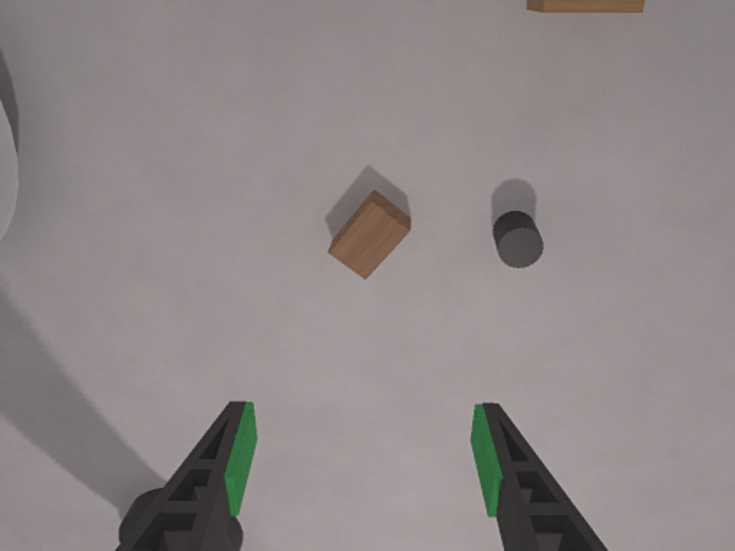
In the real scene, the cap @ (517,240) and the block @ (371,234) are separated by 7.0 cm, point to point.
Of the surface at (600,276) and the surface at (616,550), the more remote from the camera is the surface at (616,550).
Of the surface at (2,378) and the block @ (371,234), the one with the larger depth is the surface at (2,378).
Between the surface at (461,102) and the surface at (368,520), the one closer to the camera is the surface at (461,102).
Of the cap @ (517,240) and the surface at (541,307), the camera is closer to the cap @ (517,240).
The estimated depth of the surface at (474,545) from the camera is 39.0 cm.
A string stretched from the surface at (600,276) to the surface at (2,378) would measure 37.9 cm.
